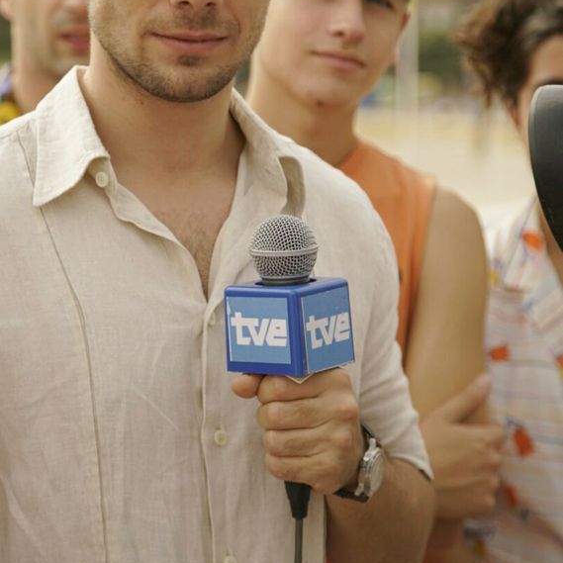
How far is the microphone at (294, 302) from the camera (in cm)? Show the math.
Opposite edges: (291, 215), (291, 379)
Actual size parallel to the image plane ~ 22.4 cm
Size in pixels = 379 - 215 = 164 px
Focal length ~ 1370 px
Distance = focal length * actual size / size in pixels = 1370 * 22.4 / 164 = 187.1 cm
